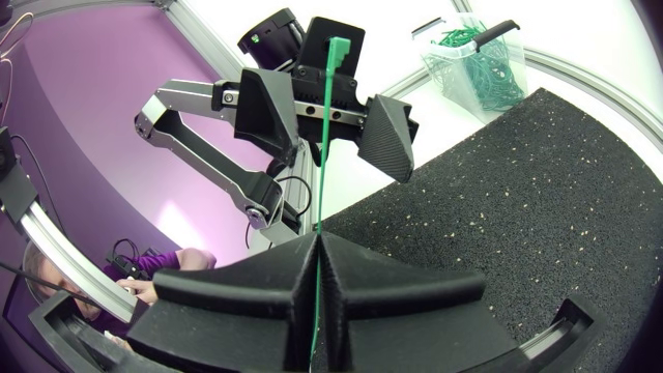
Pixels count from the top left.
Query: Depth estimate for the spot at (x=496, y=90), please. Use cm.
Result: Roughly 32.7 centimeters from the viewpoint.
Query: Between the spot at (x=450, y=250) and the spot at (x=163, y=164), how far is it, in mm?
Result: About 1635 millimeters apart.
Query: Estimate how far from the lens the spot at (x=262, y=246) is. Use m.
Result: Somewhere near 0.579 meters.
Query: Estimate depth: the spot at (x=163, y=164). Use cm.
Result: Its depth is about 132.5 centimeters.
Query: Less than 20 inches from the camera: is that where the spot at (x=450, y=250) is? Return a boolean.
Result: true
